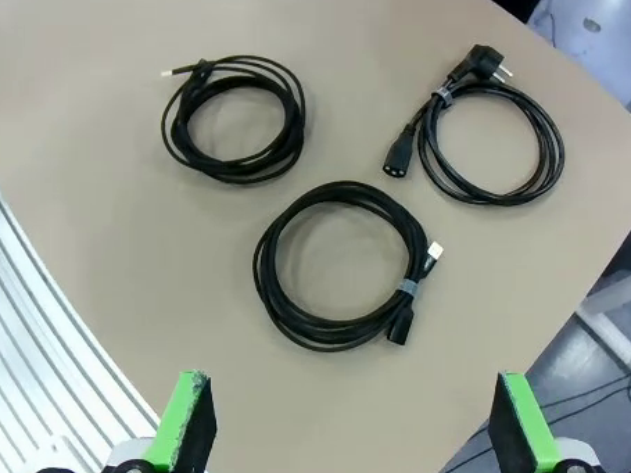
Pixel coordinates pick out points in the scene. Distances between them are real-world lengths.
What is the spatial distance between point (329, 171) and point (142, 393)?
0.273 m

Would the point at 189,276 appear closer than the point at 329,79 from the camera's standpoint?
Yes

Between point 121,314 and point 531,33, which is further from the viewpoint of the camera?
point 531,33

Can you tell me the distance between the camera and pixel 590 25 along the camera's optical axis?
1702 mm

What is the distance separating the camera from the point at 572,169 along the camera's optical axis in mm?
486

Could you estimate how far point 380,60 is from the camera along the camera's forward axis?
53.2cm

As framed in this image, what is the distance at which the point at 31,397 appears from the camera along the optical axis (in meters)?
0.553

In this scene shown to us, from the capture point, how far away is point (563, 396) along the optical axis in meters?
1.242

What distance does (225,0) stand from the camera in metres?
0.570

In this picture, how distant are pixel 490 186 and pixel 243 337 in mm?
280

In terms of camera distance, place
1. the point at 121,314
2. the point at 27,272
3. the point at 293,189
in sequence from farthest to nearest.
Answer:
1. the point at 27,272
2. the point at 293,189
3. the point at 121,314

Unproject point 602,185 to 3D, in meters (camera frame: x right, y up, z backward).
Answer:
(0.310, 0.058, -0.480)

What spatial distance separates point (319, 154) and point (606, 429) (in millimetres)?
1266

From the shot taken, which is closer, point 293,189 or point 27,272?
point 293,189

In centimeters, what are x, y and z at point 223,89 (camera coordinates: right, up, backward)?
(-9.9, 15.8, -51.7)

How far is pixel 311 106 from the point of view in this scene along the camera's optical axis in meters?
0.513

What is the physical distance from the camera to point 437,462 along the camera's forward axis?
393 mm

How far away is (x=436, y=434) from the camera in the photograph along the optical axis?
15.79 inches

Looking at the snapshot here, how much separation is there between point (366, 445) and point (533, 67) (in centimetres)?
45.6

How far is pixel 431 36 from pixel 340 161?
0.203 metres

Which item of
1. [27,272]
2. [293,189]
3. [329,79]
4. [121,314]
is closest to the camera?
[121,314]

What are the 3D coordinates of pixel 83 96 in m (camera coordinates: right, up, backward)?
(-0.269, 0.164, -0.526)

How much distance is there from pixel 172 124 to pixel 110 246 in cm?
13.7
